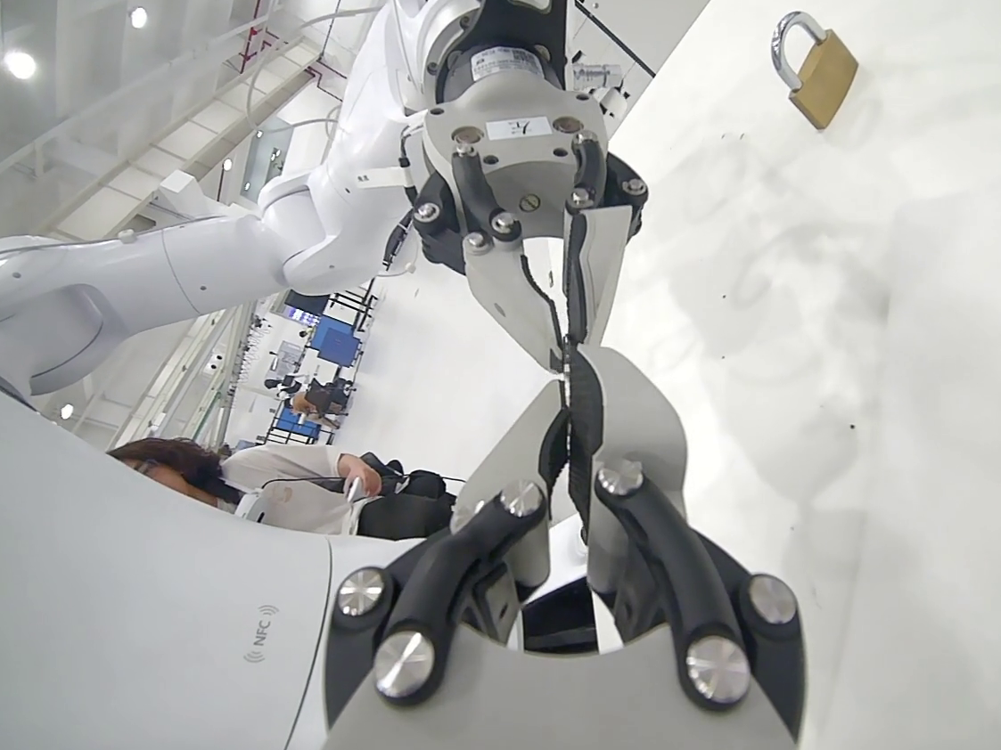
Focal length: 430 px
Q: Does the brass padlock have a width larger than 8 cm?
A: nope
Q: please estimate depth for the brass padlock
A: 24.2 cm
